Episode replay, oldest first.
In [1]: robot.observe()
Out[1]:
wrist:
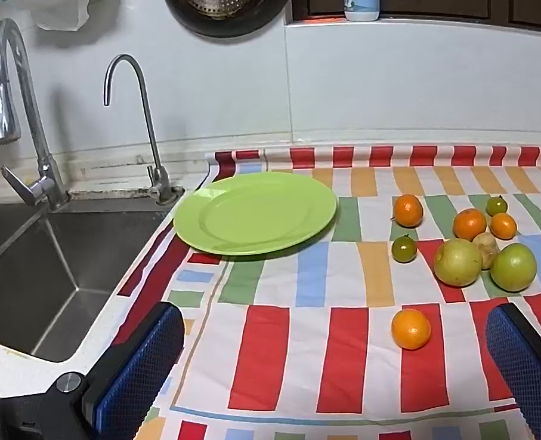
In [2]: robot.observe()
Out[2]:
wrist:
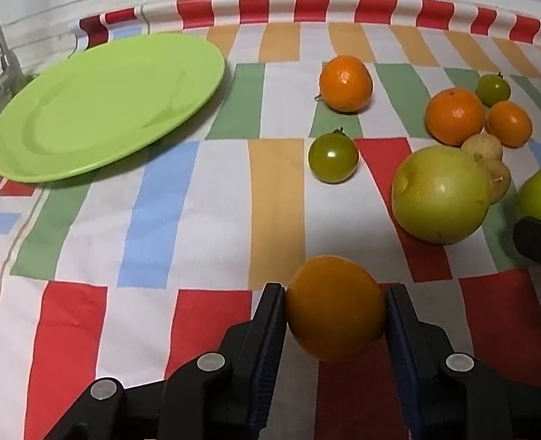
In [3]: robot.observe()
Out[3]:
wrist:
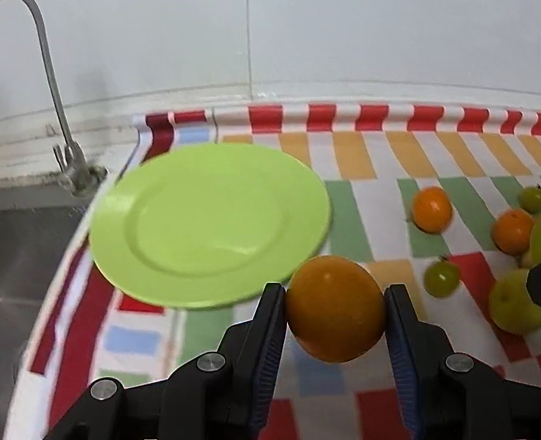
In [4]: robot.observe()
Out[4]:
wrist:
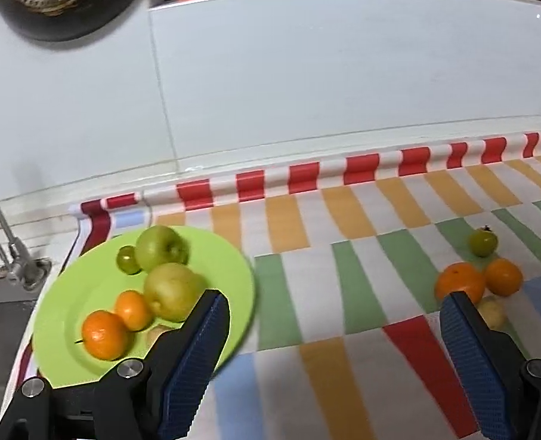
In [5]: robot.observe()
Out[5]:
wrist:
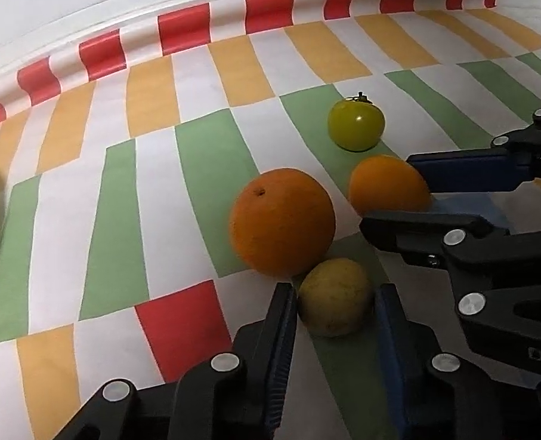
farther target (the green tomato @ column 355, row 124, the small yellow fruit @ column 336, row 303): the green tomato
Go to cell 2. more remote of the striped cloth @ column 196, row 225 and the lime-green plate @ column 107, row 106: the lime-green plate
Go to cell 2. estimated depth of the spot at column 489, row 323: 0.14 m
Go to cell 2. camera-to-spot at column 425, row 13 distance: 0.35 m
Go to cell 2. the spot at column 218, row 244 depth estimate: 0.19 m
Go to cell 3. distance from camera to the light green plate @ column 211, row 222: 0.33 m
